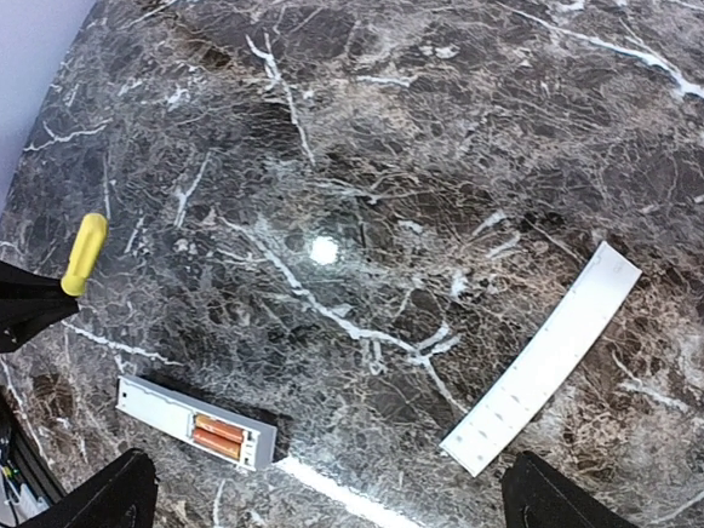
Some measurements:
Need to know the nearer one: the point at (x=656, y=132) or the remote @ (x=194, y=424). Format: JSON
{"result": "point at (x=656, y=132)"}

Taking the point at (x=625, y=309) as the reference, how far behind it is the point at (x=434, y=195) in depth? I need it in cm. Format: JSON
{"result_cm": 5.5}

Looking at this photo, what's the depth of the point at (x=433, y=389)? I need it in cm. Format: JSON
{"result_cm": 23.3}

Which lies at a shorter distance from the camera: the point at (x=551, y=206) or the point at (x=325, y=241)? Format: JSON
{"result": "point at (x=551, y=206)"}

